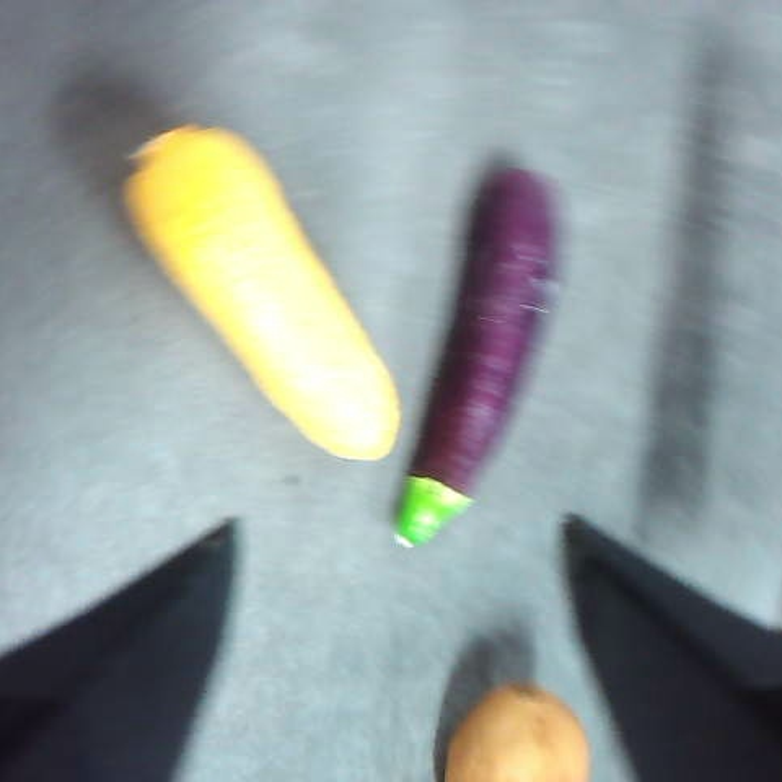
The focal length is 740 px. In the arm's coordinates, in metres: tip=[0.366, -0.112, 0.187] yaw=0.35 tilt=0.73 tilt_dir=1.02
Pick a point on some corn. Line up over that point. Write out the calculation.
Corn: pixel (261, 294)
Going straight down, the gripper lands at: (141, 494)
Gap right in the image ≈ 0.027 m
Gap up in the image ≈ 0.069 m
Image right, in the arm's axes = (cos(yaw), sin(yaw)) = (cos(0.35), sin(0.35)) = (0.939, 0.343)
Image up, in the arm's axes = (-sin(yaw), cos(yaw)) = (-0.343, 0.939)
Move = gap right × image right + gap up × image up = 0.027 × (0.939, 0.343) + 0.069 × (-0.343, 0.939) = (0.002, 0.074) m
Target = tip + move = (0.366, -0.112) + (0.002, 0.074) = (0.368, -0.038) m
Length of the move = √(0.002² + 0.074²) = 0.074 m
Already lined up (within 0.02 m)? 0.074 ≥ 0.02, so no
